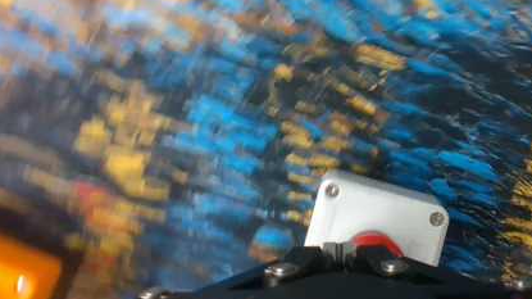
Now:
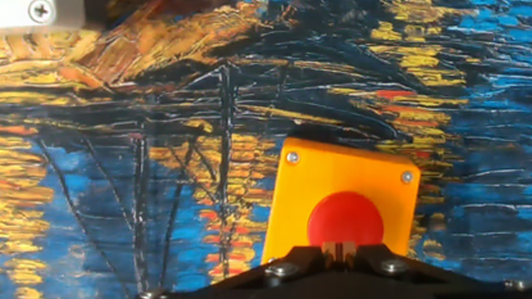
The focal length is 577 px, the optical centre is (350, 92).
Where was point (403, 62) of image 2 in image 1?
[109, 162]
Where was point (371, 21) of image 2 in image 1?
[85, 115]
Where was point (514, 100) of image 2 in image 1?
[215, 226]
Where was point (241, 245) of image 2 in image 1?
out of view
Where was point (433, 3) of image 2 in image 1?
[153, 111]
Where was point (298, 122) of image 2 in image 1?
out of view
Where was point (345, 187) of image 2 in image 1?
out of view
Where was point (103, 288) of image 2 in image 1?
out of view
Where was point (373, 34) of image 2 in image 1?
[85, 128]
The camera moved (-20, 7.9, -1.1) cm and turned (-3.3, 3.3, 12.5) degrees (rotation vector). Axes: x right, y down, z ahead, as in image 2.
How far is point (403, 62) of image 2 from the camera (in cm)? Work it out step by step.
In image 1: (109, 162)
Lens distortion: small
Without the rotation = (109, 162) rotated by (3.3, -3.3, -12.5) degrees = (89, 185)
Disparity in x = 89 - 403 = -314 px
Pixels from centre = 89 - 350 = -261 px
Depth = (focal length × move right - pixels from centre × move ahead) / disparity = (577 × (-20) - (-261) × (-1.1)) / (-314) = (-11540 - 287.1) / (-314) = -11827.1 / (-314) = 37.7 cm
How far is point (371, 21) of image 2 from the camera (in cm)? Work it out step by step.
In image 1: (85, 115)
Lens distortion: small
Without the rotation = (85, 115) rotated by (3.3, -3.3, -12.5) degrees = (53, 144)
Disparity in x = 53 - 371 = -318 px
Pixels from centre = 53 - 350 = -297 px
Depth = (focal length × move right - pixels from centre × move ahead) / disparity = (577 × (-20) - (-297) × (-1.1)) / (-318) = (-11540 - 326.7) / (-318) = -11866.7 / (-318) = 37.3 cm
